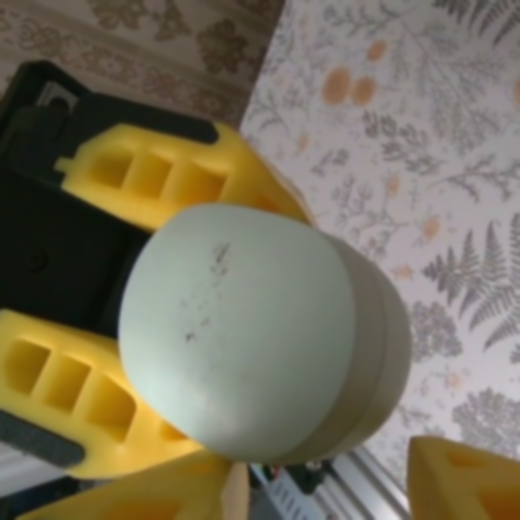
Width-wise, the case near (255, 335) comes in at 4 centimeters.
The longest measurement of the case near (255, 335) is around 6 centimeters.
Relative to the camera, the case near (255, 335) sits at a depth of 7 centimeters.
